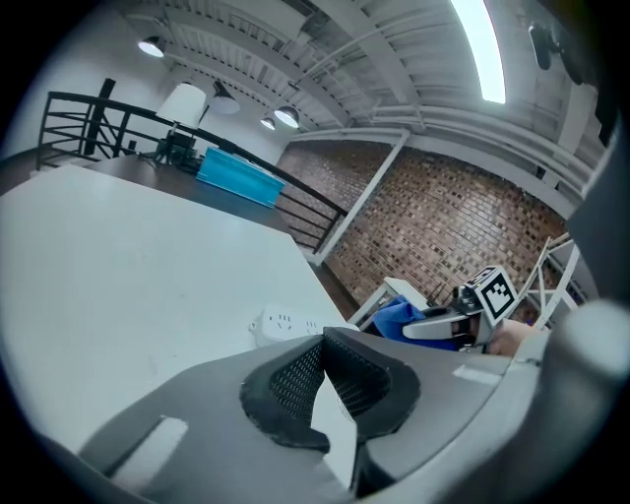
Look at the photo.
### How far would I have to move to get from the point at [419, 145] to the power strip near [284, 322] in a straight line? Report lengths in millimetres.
2546

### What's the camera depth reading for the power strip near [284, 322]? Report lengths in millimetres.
178

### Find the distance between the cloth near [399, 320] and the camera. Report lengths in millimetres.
208

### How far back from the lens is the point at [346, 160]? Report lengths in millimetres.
2543

